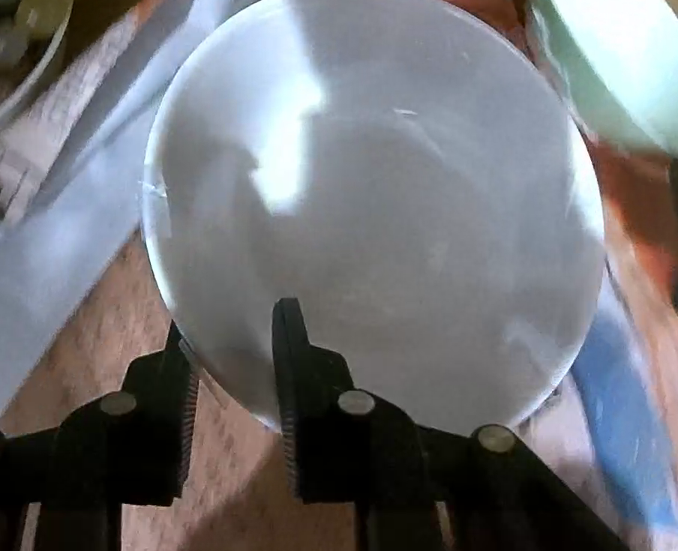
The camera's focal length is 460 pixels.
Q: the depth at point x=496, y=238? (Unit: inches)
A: 6.5 inches
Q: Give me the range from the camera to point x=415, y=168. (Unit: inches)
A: 6.5 inches
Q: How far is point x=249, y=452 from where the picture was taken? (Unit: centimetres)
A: 14.1 centimetres
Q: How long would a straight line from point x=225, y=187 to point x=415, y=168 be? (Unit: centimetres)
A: 7.2 centimetres
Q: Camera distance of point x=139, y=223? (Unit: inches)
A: 5.6 inches
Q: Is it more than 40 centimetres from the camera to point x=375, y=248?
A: no
